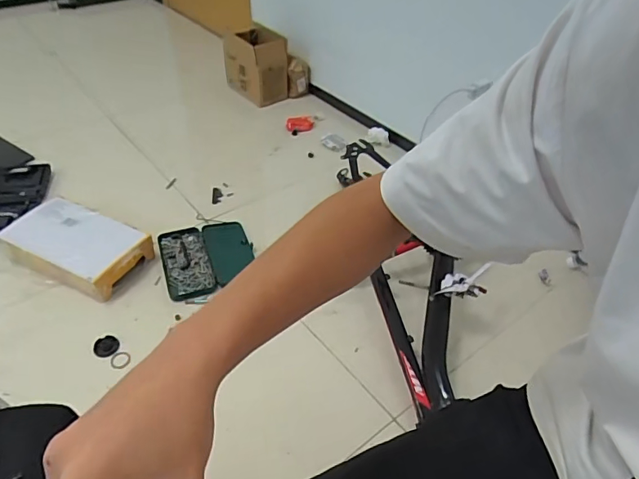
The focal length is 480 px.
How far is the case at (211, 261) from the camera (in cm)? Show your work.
Edges: (163, 271), (254, 252)
Physical span ≈ 26.1 cm
Span in pixels = √((254 - 163)² + (271 - 252)²) = 93 px
Depth = focal length × physical span / span in pixels = 480 × 26.1 / 93 = 134.7 cm
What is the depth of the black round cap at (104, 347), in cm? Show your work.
Edges: (93, 346), (119, 346)
Physical span ≈ 6.2 cm
Span in pixels = 119 - 93 = 26 px
Depth = focal length × physical span / span in pixels = 480 × 6.2 / 26 = 114.5 cm
